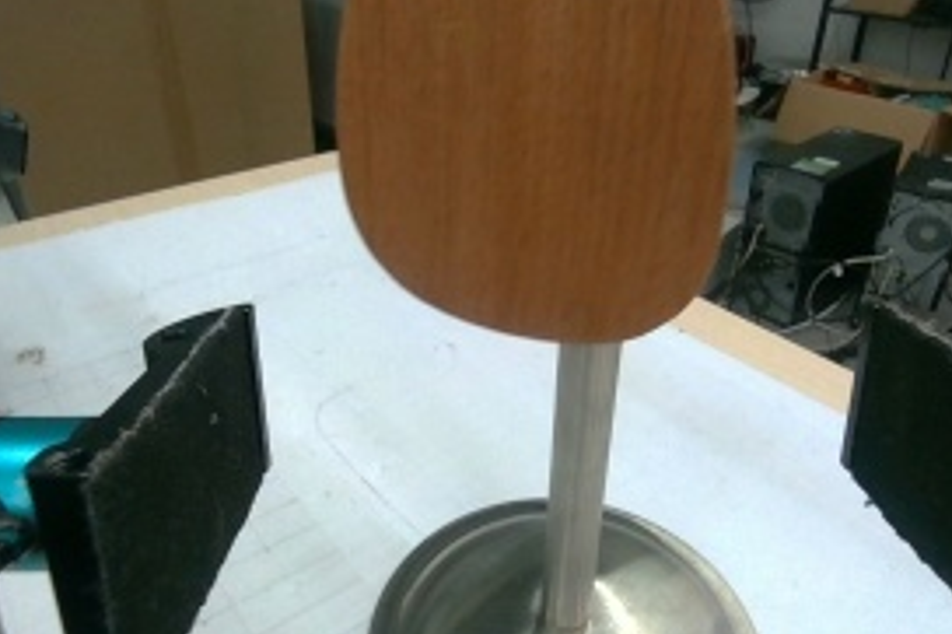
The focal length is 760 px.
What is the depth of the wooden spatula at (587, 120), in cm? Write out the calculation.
Physical size ~ 7.1 cm
Endpoints: (341, 120), (733, 120)
Apparent size = 733 - 341 = 392 px
Depth = focal length * physical size / apparent size = 760 * 7.1 / 392 = 13.8 cm
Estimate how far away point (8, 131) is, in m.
0.355
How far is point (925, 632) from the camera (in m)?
0.294
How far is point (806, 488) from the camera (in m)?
0.363
